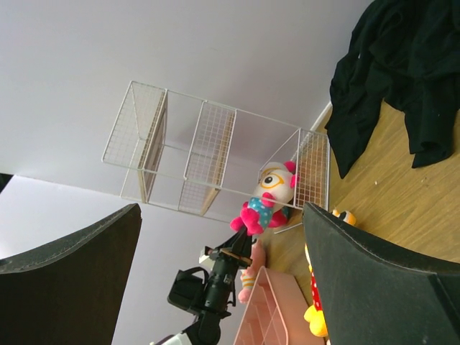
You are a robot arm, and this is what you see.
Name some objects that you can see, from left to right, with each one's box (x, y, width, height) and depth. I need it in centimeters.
1. white wire shelf rack: [102, 81, 228, 141]; 92.8 cm
2. pink plastic bin: [234, 267, 91, 78]; 56.5 cm
3. black cloth: [326, 0, 134, 178]; 44.3 cm

